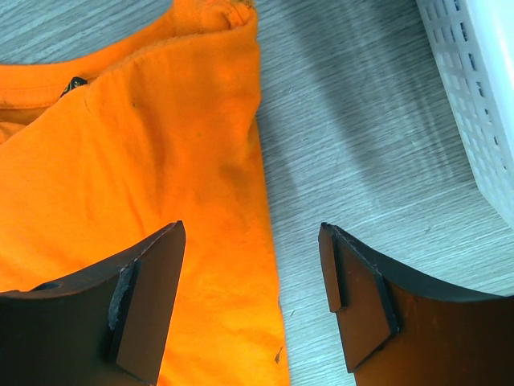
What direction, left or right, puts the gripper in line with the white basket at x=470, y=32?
right
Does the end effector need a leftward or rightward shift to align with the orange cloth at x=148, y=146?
left
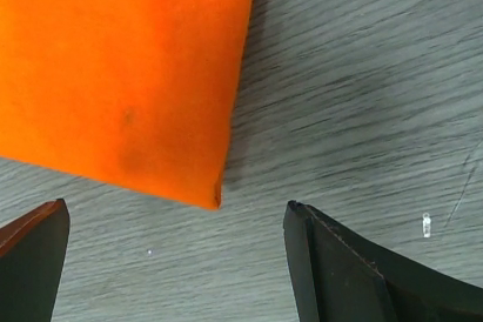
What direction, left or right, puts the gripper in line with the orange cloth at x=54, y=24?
left
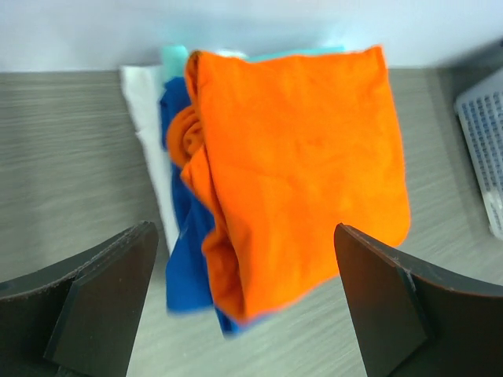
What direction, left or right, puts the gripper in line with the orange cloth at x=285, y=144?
right
